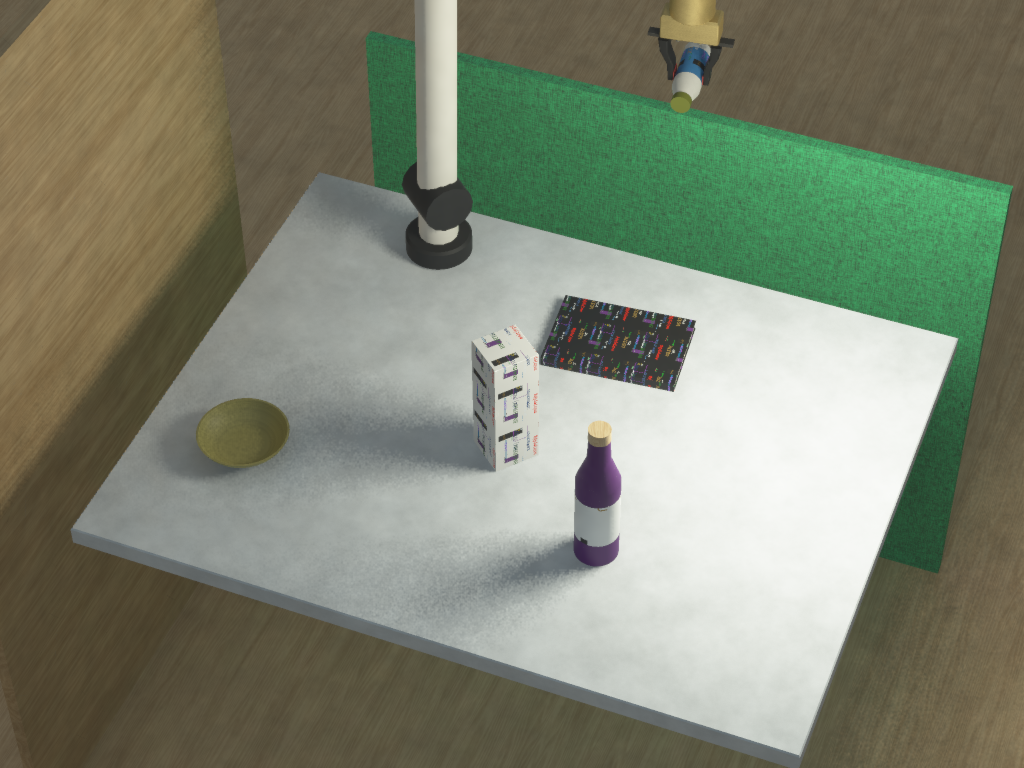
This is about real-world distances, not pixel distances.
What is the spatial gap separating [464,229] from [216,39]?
0.474m

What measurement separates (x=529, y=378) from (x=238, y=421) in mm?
435

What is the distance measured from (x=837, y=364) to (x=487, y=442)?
53.1cm

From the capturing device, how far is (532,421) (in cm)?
320.1

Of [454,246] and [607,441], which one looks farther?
[454,246]

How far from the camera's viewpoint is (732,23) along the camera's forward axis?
17.019 feet

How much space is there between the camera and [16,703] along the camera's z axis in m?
3.522

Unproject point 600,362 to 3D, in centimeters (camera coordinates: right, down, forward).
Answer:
(12.5, -3.0, 335.8)

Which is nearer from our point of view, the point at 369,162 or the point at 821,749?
the point at 821,749

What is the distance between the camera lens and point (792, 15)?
520.6 cm

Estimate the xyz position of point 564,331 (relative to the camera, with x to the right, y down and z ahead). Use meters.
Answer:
(0.075, -0.075, 3.403)

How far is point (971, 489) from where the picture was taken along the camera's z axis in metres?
4.226

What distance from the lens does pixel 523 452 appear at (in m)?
3.235

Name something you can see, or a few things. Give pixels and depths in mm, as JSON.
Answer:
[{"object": "bottle", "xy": [689, 76], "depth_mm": 3533}, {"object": "bowl", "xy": [242, 432], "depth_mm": 3283}]

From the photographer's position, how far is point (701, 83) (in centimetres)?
354.8

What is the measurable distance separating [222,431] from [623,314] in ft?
1.981

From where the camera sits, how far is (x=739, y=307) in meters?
3.458

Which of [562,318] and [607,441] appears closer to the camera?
[607,441]
